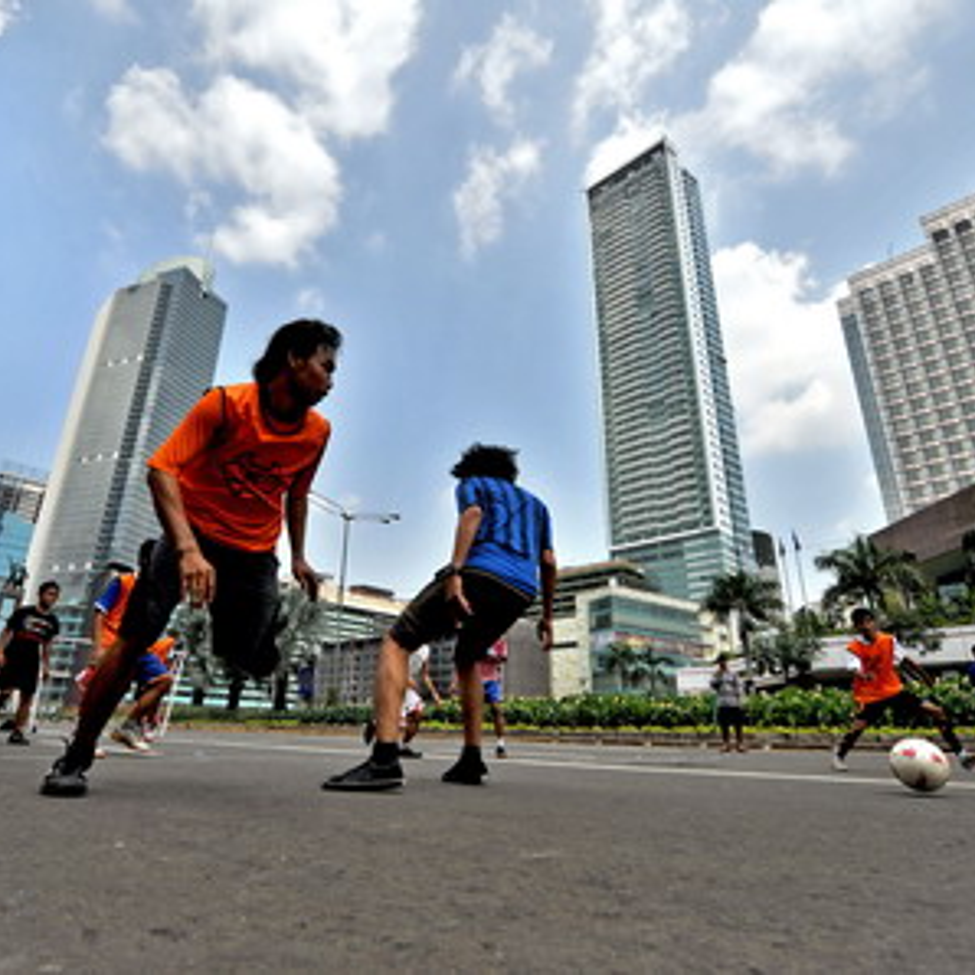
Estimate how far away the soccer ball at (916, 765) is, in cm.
388.2
